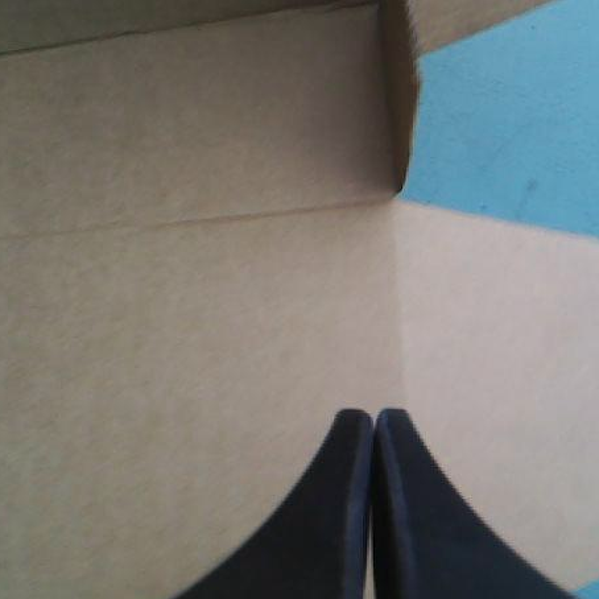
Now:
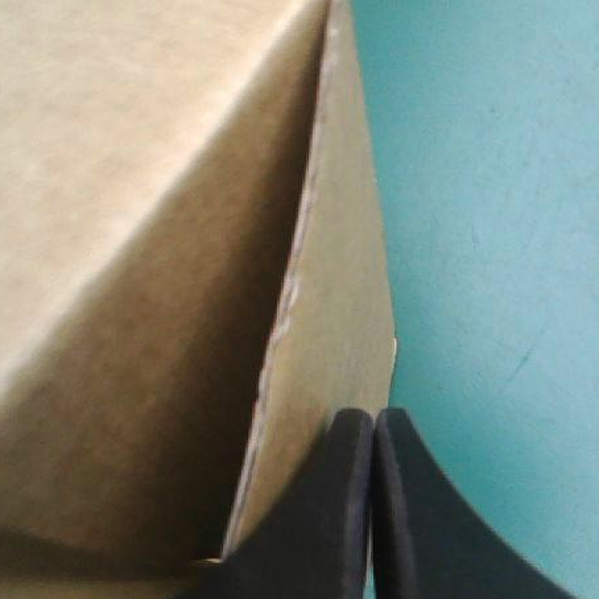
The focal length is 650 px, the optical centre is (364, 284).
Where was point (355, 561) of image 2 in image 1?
on the gripper
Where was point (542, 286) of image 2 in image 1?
[435, 167]
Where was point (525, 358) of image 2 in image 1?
[426, 204]
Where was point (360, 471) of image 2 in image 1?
on the gripper
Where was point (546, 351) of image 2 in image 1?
[439, 201]
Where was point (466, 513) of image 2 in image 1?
on the gripper
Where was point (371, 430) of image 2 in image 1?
on the gripper
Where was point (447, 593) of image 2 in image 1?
on the gripper
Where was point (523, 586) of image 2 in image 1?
on the gripper
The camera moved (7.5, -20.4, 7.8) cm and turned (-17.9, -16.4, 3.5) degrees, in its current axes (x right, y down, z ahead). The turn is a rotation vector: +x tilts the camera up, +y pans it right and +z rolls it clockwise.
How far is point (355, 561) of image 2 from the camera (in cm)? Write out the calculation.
Same point in image 1: it moves with the camera, so can't triangulate
Depth ≈ 7.3 cm
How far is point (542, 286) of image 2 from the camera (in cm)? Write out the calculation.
Same point in image 1: (435, 167)
Lens distortion: small
Without the rotation = (435, 167) rotated by (17.9, 16.4, -3.5) degrees = (642, -96)
Parallax in y = -96 − 286 = -382 px
Pixels from centre = -96 − 284 = -380 px
Depth = (focal length × move down − pixels from centre × move ahead) / parallax = (650 × (-20.4) − (-380) × 7.8) / (-382) = (-13260 − (-2964)) / (-382) = -10296 / (-382) = 27.0 cm
